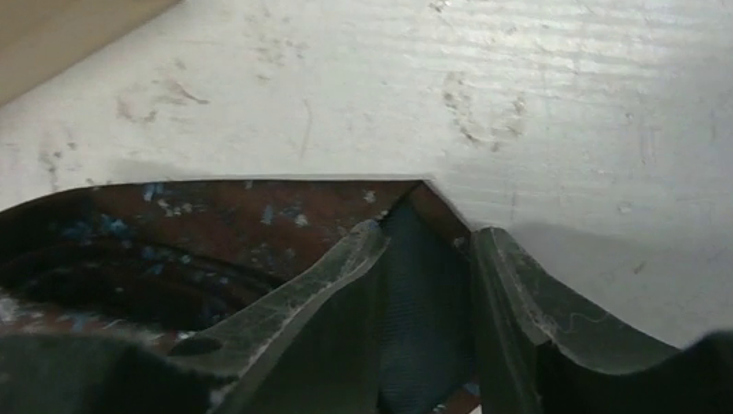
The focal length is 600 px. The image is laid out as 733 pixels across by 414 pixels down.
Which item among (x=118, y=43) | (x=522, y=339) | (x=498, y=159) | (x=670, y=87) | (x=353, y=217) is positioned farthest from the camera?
(x=118, y=43)

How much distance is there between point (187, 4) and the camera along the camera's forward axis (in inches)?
7.95

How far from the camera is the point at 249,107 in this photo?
0.196 meters

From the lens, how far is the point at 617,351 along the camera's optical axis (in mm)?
70

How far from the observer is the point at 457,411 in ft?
0.568

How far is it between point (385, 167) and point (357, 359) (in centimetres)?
8.6

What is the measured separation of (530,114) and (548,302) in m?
0.074

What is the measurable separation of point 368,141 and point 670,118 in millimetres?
84

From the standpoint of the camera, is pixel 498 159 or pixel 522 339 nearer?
pixel 522 339

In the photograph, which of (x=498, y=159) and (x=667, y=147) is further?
(x=498, y=159)

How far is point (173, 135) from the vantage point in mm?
214

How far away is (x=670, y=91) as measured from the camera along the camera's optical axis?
134 mm

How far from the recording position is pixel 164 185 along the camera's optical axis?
0.213m

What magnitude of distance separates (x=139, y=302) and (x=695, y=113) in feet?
0.585

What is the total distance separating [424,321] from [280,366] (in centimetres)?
11.2

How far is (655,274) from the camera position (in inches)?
5.65

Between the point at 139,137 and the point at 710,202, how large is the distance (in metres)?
0.187

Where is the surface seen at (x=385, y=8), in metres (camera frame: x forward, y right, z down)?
(0.167, 0.006, -0.057)

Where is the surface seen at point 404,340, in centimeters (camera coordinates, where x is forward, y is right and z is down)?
(17.5, 1.2, 3.8)

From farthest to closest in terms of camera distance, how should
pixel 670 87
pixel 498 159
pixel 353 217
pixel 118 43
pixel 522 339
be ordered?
1. pixel 118 43
2. pixel 353 217
3. pixel 498 159
4. pixel 670 87
5. pixel 522 339

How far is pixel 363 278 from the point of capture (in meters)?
0.106

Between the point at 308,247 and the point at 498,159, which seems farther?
the point at 308,247

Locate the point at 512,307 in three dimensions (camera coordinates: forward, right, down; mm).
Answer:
(88, 22, 15)
